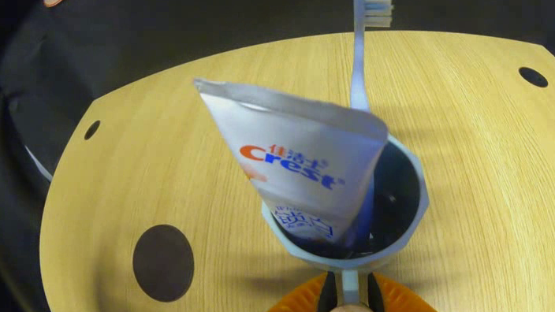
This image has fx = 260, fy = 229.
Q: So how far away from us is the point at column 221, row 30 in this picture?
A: 37.7 centimeters
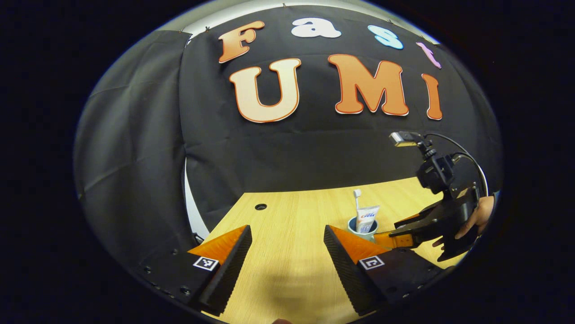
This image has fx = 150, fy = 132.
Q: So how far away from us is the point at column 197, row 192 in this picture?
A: 65.8 centimeters
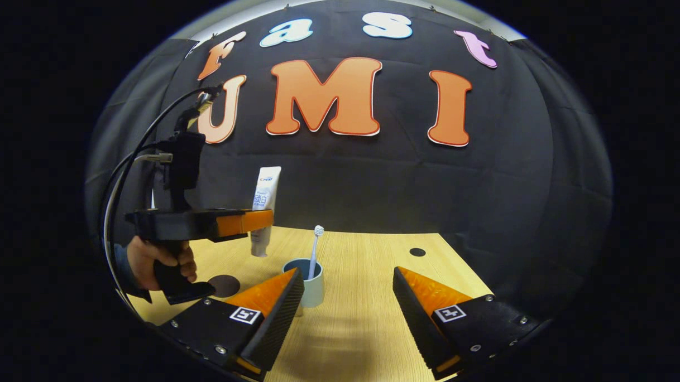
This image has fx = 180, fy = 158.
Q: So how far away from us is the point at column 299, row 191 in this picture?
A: 61.2 centimeters
